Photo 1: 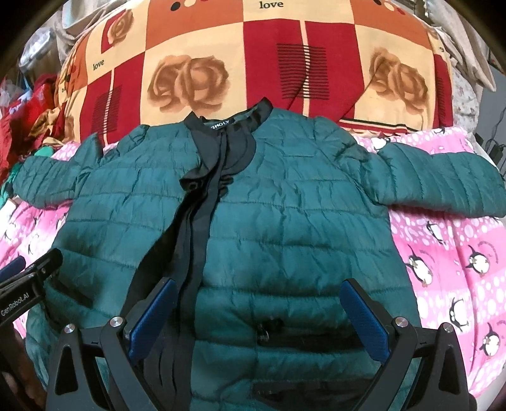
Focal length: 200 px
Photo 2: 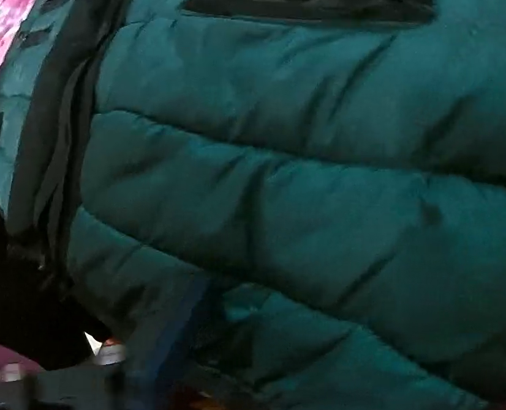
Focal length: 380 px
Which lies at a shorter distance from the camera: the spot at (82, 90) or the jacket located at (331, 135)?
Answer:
The jacket located at (331, 135).
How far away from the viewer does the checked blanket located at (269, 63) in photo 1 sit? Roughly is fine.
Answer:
30 centimetres.
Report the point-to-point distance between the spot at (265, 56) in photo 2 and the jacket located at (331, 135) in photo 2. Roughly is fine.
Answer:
4 centimetres.
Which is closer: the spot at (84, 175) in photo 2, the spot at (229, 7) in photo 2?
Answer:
The spot at (229, 7) in photo 2.
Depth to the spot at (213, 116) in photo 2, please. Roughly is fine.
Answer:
12 centimetres.
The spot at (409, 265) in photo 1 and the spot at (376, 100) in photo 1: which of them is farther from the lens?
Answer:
The spot at (376, 100) in photo 1.
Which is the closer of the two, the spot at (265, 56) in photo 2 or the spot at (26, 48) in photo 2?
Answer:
The spot at (265, 56) in photo 2.
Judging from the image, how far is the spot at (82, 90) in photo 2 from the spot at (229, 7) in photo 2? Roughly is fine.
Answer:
10 centimetres.
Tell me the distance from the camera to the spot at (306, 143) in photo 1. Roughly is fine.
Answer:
29 centimetres.
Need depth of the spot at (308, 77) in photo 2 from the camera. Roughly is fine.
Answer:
10 centimetres.
